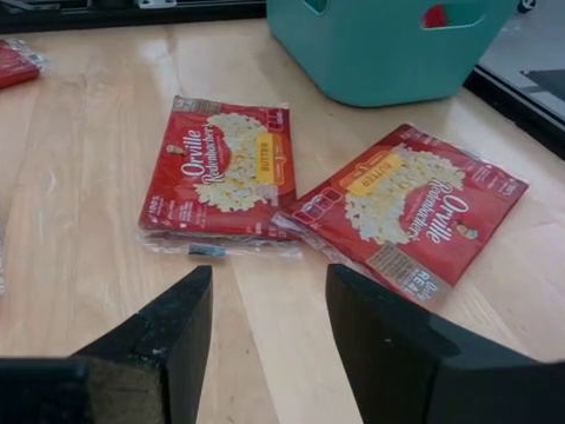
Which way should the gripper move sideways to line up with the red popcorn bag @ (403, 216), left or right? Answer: right
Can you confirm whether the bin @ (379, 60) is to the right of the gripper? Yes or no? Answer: Yes
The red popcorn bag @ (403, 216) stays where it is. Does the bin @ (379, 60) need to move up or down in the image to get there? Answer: down
